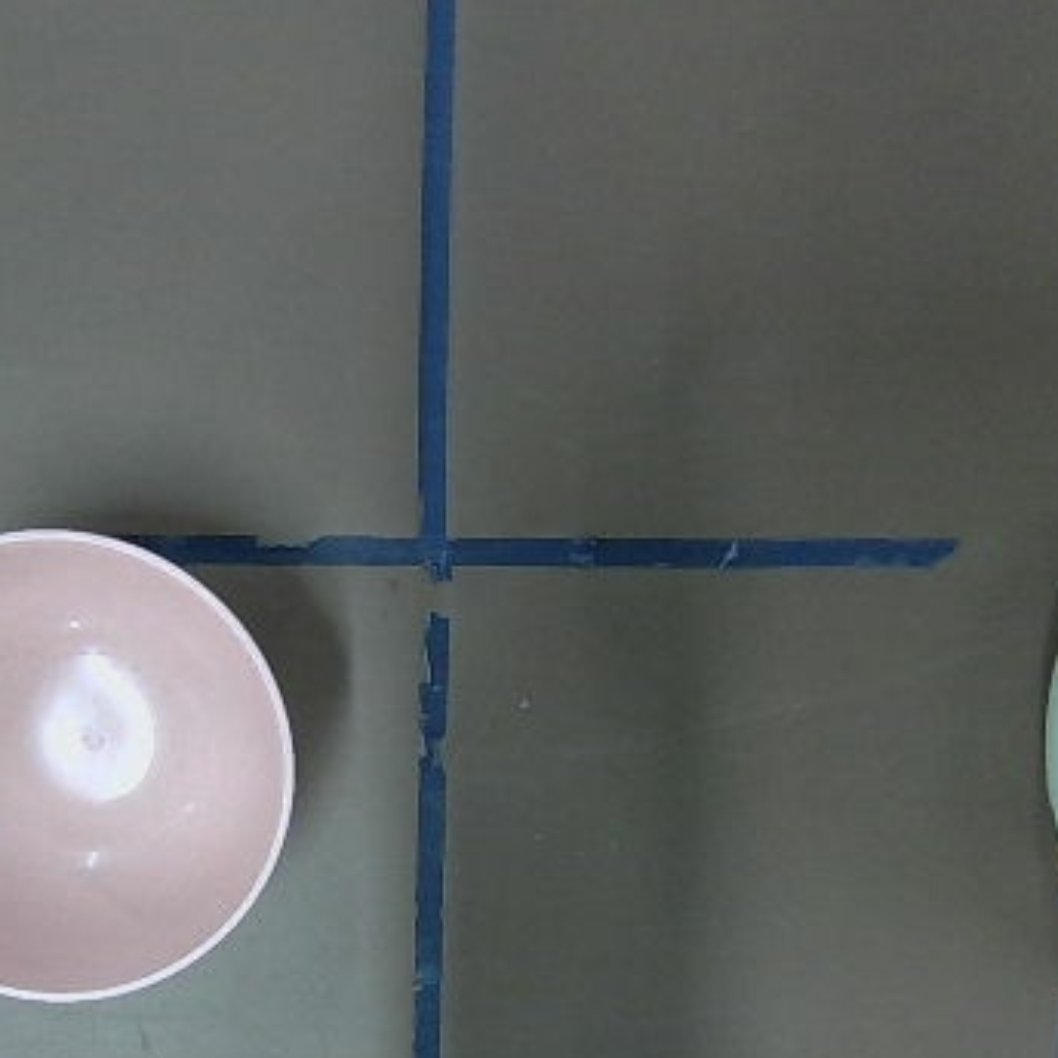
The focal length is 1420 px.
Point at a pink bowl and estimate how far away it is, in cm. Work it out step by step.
Pixel: (56, 742)
Edge pixels: (55, 533), (55, 1001)
Apparent span = 1001 - 533 = 468 px
True span ≈ 15.1 cm
Distance from the camera = focal length * true span / apparent span = 1420 * 15.1 / 468 = 45.8 cm
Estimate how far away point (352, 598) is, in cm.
50.8
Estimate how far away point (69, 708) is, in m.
0.507
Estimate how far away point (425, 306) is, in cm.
49.4
